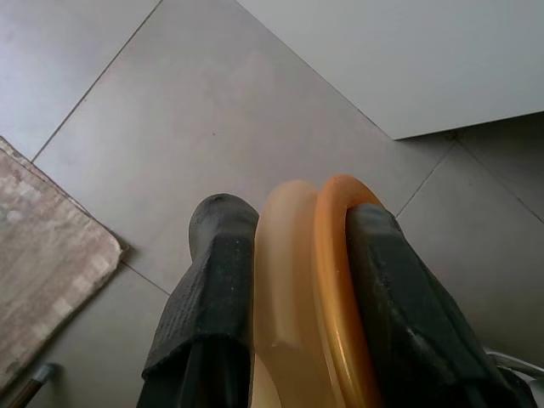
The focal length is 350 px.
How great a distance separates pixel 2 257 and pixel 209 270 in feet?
2.267

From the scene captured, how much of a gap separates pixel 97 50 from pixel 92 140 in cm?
15.2

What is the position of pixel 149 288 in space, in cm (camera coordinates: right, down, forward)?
(-23.1, 15.4, 62.9)

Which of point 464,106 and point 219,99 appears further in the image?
point 219,99

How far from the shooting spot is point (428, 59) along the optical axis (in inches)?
15.51

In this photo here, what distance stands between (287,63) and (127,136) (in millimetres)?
313

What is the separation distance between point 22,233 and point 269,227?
0.659 meters

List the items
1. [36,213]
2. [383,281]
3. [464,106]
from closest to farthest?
[383,281] → [464,106] → [36,213]

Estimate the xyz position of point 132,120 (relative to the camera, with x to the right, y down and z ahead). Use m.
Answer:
(-0.251, -0.147, 0.600)

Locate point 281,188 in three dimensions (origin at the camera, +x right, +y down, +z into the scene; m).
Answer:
(0.002, -0.005, 0.105)

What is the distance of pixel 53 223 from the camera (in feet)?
1.938

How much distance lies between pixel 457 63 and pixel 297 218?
1.231ft

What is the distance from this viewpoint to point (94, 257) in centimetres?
60.2

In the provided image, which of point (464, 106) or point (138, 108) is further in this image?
point (138, 108)

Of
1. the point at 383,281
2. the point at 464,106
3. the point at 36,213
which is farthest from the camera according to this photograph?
the point at 36,213

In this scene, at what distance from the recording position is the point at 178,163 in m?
0.616

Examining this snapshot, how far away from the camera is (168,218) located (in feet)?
2.043

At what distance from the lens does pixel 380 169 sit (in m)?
0.666

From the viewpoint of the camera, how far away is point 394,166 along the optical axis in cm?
67.0

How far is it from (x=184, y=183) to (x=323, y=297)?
581mm

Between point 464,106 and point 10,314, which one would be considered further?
point 10,314

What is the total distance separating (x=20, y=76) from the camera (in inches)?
22.49

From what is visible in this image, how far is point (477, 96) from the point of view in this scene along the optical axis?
39.8cm
